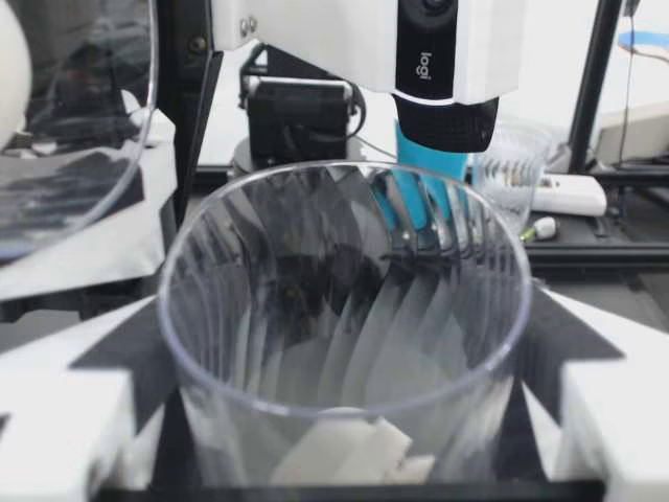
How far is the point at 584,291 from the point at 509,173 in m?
0.13

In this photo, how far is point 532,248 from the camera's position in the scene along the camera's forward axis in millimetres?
632

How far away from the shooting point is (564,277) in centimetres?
61.6

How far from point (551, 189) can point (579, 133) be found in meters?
0.08

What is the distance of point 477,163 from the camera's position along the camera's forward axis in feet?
2.16

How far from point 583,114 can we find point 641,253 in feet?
0.59

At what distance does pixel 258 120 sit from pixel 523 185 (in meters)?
0.26

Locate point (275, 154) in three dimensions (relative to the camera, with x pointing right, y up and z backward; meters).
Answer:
(-0.069, 0.081, -0.582)

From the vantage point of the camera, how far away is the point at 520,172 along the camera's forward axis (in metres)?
0.64

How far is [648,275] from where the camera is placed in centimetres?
62.1

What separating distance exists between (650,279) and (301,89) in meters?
0.36

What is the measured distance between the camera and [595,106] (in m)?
0.72

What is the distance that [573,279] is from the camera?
24.13 inches

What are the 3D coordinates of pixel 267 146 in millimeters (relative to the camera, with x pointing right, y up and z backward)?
(-76, 87, -577)

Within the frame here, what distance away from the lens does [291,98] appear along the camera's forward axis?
54.5cm

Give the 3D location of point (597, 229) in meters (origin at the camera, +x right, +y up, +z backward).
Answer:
(0.253, 0.019, -0.698)

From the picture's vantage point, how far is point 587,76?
715 millimetres
